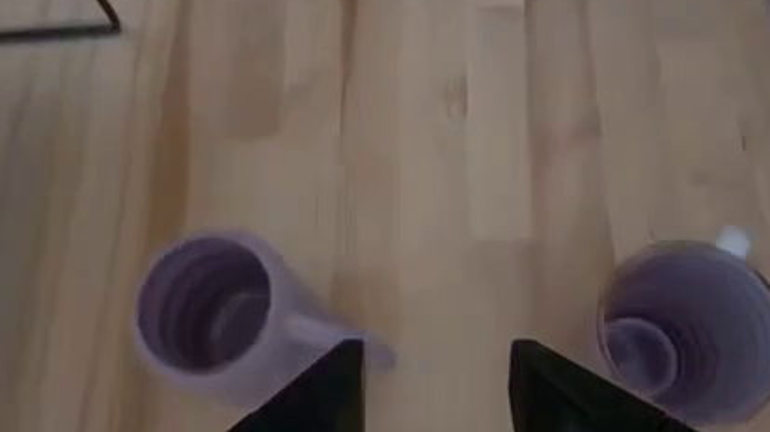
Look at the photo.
**Question:** State whether the ribbed lilac coffee mug located at (692, 317) appears left or right of the gripper.
**Answer:** Hmm, right.

**Question:** How much reach is still needed along the approach axis to get level with the ribbed lilac coffee mug located at (692, 317)?
**Answer:** 21.5 centimeters.

